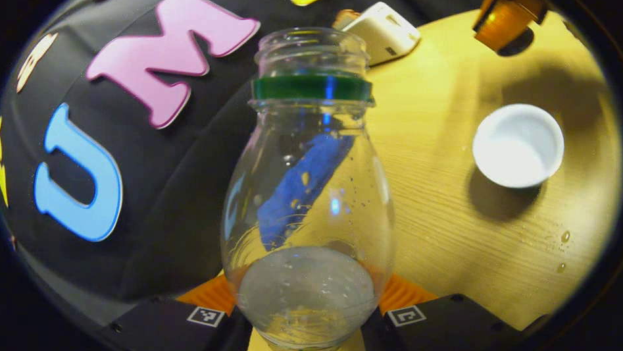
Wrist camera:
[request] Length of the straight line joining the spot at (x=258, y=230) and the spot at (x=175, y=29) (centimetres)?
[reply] 51.8 cm
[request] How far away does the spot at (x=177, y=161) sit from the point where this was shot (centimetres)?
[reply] 38.7 cm
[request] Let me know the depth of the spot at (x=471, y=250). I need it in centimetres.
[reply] 13.9 cm
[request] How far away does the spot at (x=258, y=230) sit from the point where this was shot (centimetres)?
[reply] 6.9 cm
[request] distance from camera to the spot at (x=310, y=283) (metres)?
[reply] 0.068 m
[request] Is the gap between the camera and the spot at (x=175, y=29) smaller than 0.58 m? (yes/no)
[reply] Yes
